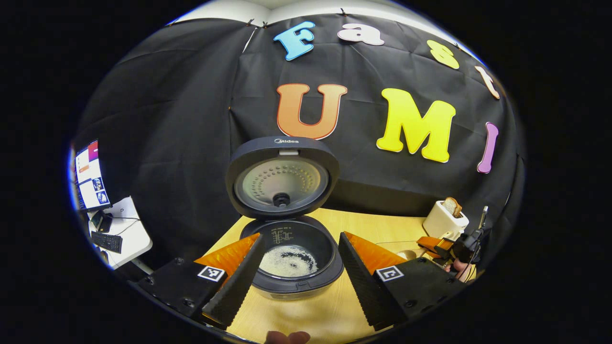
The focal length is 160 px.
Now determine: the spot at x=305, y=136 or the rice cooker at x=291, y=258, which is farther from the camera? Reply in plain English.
I think the spot at x=305, y=136.
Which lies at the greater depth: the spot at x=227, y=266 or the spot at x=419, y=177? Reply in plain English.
the spot at x=419, y=177
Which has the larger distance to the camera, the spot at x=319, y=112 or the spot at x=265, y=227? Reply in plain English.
It's the spot at x=319, y=112.
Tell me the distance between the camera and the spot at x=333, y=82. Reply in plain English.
Roughly 507 mm.
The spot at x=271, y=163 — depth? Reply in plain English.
Maybe 233 mm.
